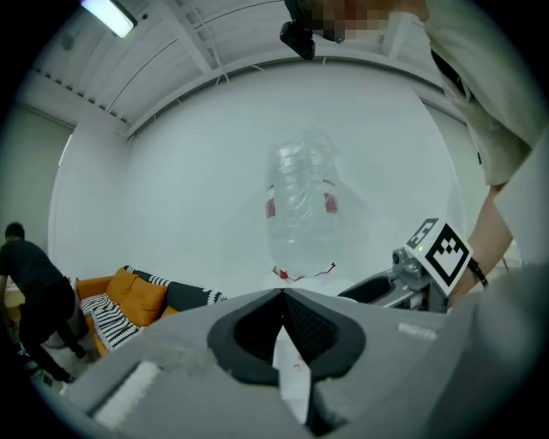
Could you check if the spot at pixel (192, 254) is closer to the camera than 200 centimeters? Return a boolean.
True
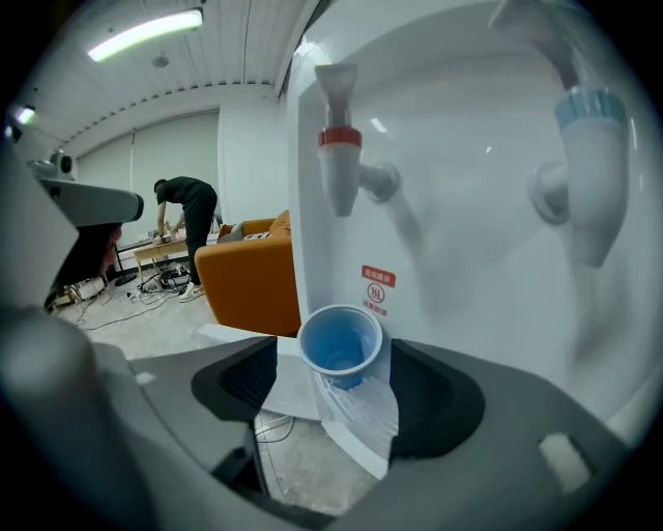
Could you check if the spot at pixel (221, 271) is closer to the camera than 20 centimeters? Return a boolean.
False
